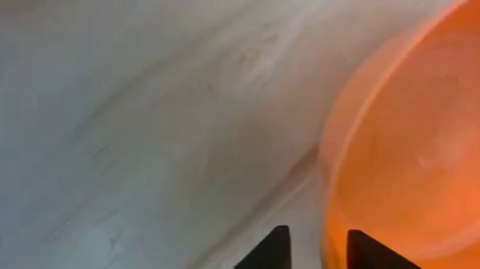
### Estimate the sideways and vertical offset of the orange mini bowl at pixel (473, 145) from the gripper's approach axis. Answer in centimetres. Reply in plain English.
It's 5.6 cm to the right and 2.6 cm up in the gripper's frame.

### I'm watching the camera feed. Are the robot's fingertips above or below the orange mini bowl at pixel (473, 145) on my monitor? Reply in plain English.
The robot's fingertips appear below the orange mini bowl at pixel (473, 145) in the picture.

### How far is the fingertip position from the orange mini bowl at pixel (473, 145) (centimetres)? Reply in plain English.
6.6 cm away.

